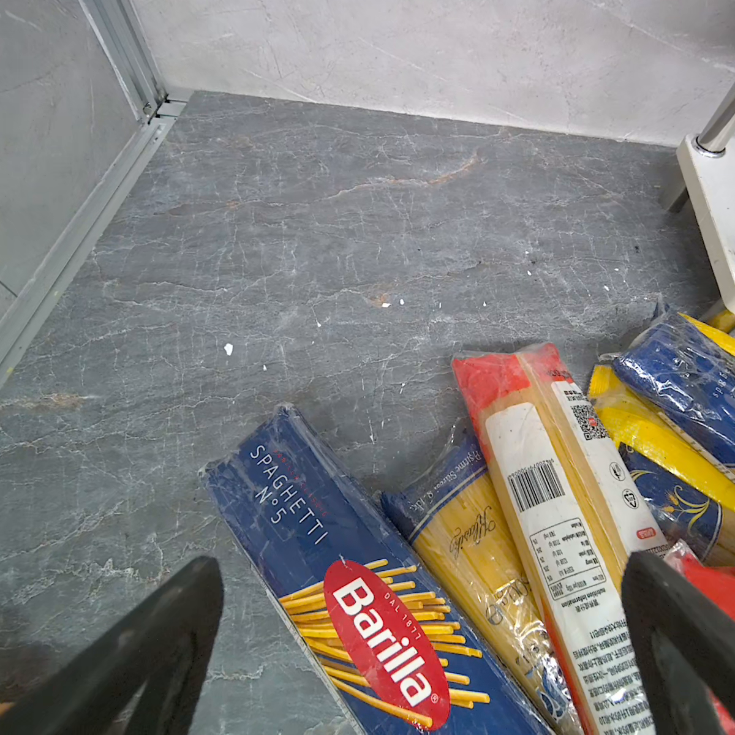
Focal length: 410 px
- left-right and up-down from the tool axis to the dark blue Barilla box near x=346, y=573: Left by 4 centimeters, then down by 11 centimeters.
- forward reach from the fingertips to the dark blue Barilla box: 8 centimeters.
